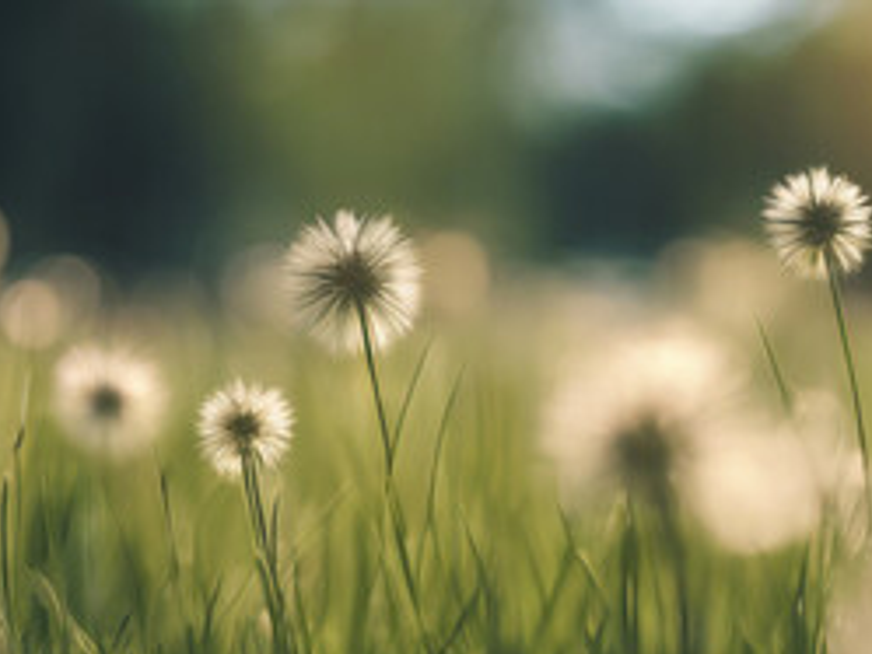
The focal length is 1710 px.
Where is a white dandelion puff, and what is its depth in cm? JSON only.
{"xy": [639, 414], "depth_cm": 32.5}
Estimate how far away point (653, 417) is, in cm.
32.3
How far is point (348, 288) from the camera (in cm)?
43.6
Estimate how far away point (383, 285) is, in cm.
43.6
